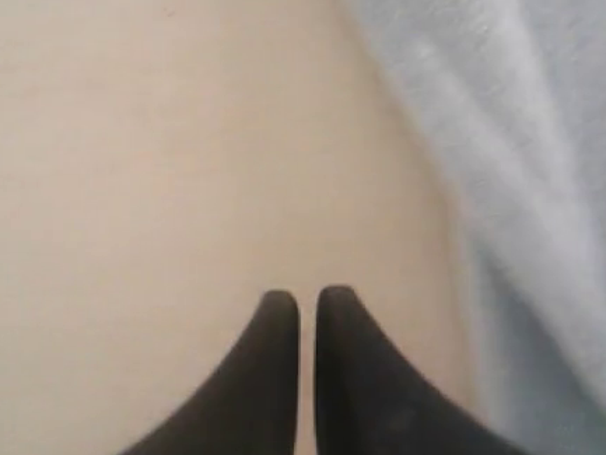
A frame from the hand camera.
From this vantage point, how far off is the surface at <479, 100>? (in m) 0.191 m.
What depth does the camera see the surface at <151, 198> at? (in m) 0.203 m.
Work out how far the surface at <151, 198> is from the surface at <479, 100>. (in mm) 98 mm.
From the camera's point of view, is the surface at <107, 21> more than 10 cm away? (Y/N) Y.
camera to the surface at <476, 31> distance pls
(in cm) 18.9 cm.
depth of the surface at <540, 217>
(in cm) 19.0 cm.
